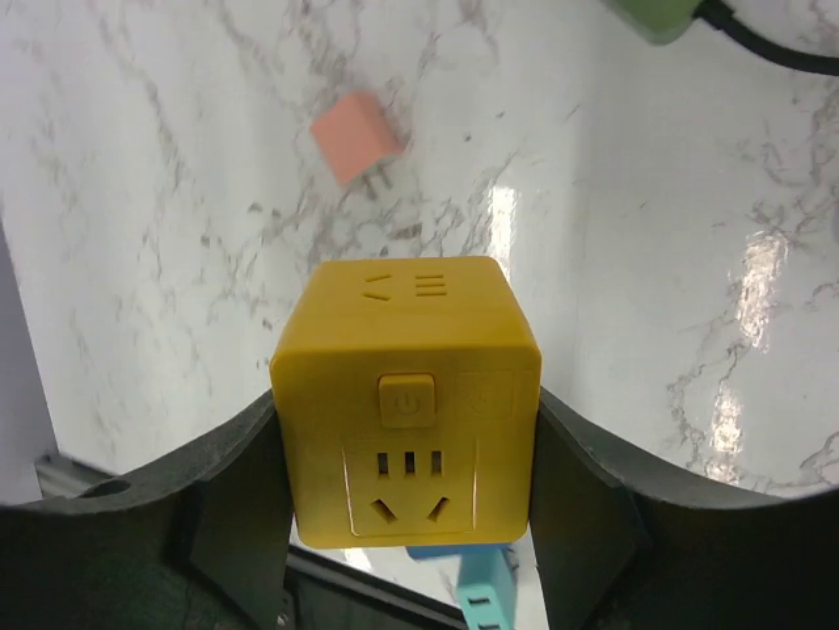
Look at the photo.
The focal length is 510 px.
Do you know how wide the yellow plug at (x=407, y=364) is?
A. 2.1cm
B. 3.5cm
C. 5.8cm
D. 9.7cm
C

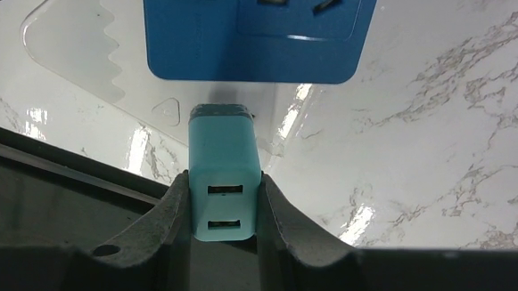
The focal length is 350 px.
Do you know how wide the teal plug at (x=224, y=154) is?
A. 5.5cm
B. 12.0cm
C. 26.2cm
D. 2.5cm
D

